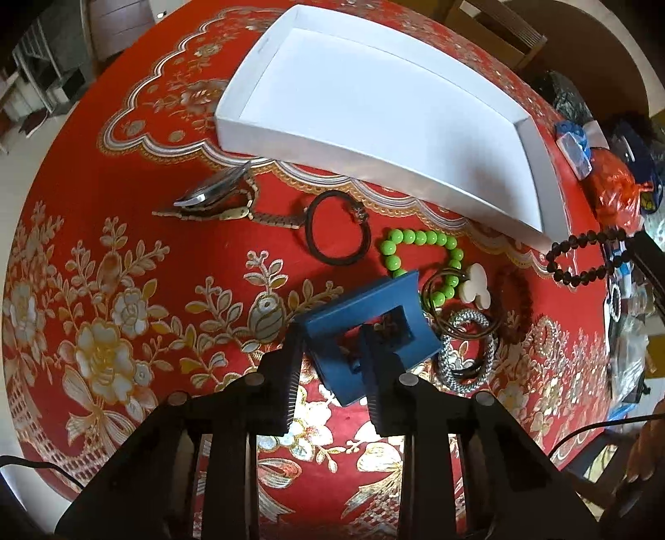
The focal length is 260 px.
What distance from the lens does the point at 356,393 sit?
117mm

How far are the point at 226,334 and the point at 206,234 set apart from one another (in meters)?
0.056

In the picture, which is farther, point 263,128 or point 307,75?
point 307,75

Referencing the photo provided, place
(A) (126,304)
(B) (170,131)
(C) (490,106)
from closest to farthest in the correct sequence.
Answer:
(A) (126,304) → (B) (170,131) → (C) (490,106)

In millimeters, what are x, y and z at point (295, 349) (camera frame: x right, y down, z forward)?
(-14, 31, 99)

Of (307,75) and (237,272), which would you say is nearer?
(237,272)

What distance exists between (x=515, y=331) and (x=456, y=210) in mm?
120

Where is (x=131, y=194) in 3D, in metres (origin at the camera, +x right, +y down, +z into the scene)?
(-0.126, -0.049, 0.122)

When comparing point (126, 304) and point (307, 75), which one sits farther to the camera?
point (307, 75)

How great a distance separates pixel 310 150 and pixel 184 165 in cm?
8.1

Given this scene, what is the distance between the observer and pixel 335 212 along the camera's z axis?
0.501ft

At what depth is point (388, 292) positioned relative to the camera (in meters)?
0.122

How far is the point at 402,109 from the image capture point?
0.185 meters

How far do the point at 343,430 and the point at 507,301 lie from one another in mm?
166

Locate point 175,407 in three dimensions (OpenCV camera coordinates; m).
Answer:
(-0.049, 0.043, 0.062)

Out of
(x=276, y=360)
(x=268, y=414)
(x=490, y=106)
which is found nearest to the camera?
(x=268, y=414)

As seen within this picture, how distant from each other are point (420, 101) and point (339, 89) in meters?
0.084

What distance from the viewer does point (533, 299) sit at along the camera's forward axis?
7.56 inches

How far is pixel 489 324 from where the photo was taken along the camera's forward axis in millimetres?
160

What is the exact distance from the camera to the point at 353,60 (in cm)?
18.7

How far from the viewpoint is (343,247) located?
0.150 metres

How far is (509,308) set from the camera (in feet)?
0.588

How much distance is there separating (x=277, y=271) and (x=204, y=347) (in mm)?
58
